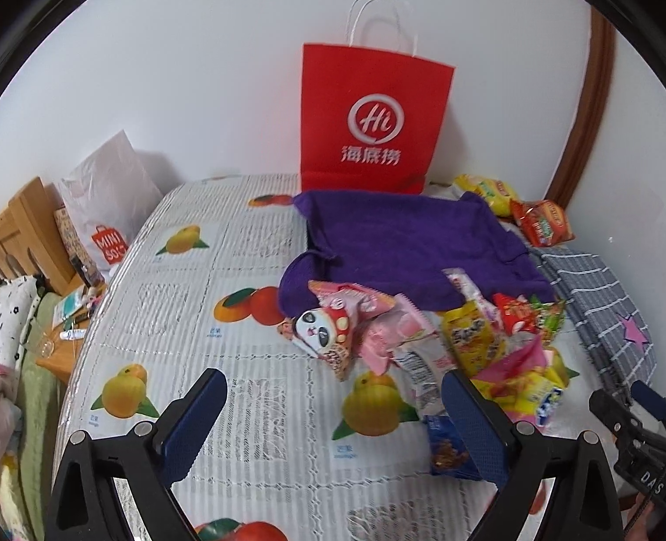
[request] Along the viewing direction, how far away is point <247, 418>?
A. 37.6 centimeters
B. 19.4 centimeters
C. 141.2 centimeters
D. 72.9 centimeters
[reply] B.
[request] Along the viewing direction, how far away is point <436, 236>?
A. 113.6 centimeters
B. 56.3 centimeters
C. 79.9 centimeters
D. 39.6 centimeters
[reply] D.
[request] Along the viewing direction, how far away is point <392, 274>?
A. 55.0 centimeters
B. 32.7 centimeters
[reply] B.
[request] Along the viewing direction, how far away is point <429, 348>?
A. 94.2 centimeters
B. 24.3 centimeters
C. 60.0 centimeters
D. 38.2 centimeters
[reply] B.
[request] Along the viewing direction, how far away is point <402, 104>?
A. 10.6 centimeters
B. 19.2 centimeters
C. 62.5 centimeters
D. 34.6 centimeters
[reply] D.
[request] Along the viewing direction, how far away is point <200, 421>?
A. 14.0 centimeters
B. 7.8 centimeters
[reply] B.
